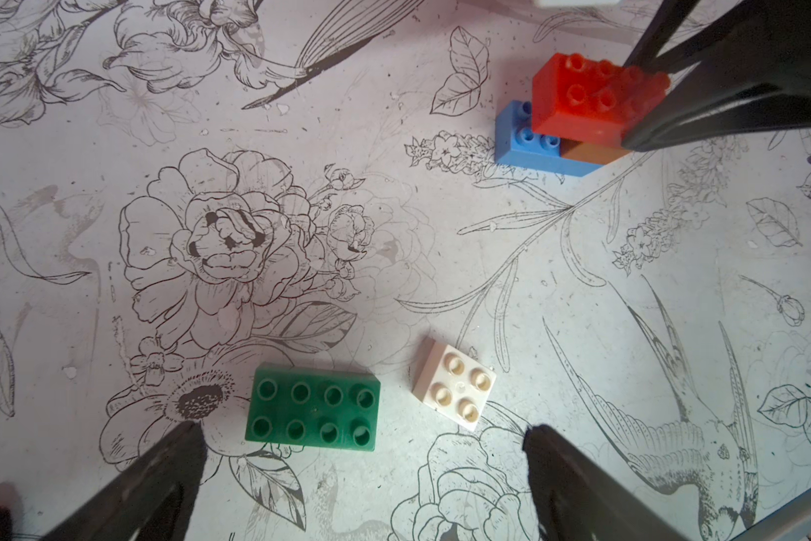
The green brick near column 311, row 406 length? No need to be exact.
63 millimetres
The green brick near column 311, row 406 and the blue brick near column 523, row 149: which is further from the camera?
the blue brick
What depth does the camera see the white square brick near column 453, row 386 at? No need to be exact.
176 millimetres
